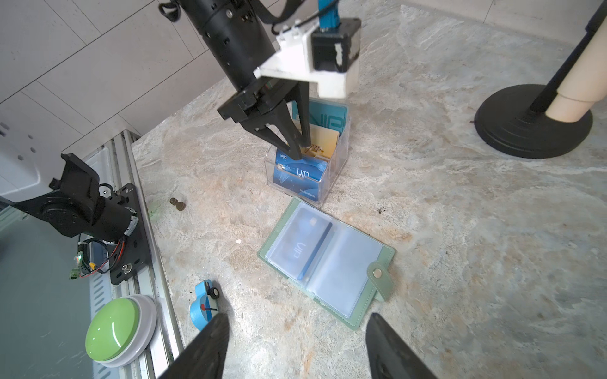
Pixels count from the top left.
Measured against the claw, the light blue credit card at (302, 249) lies right.
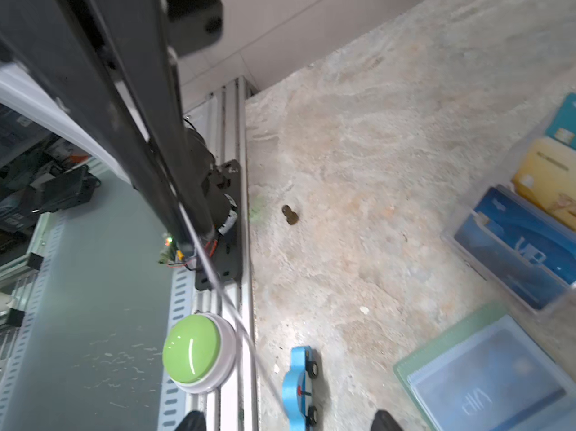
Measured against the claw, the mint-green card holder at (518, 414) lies right.
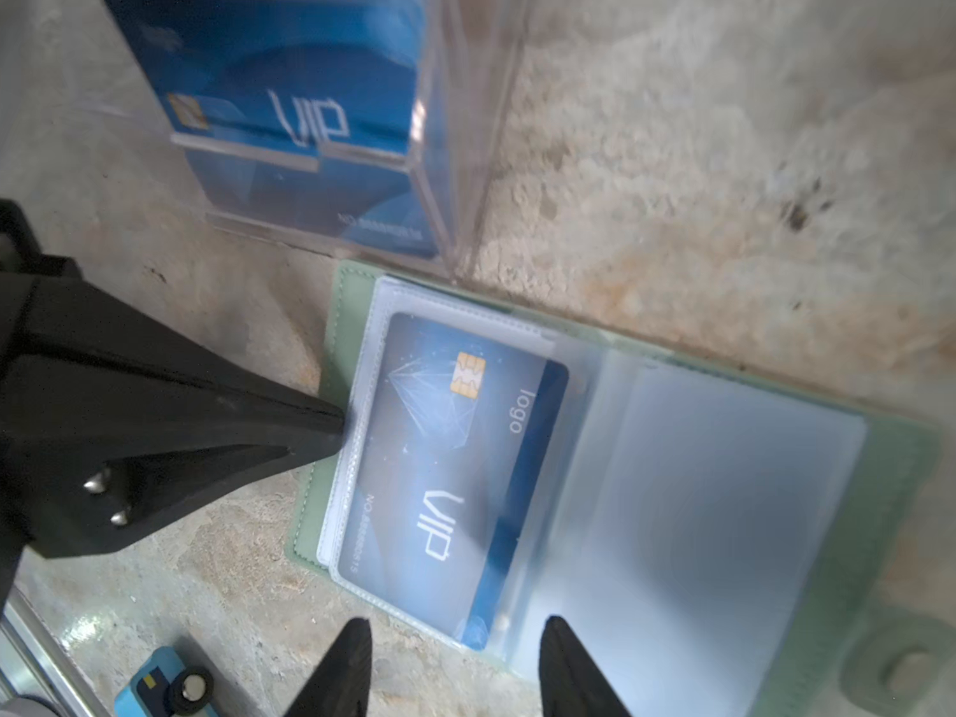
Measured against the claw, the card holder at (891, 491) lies right.
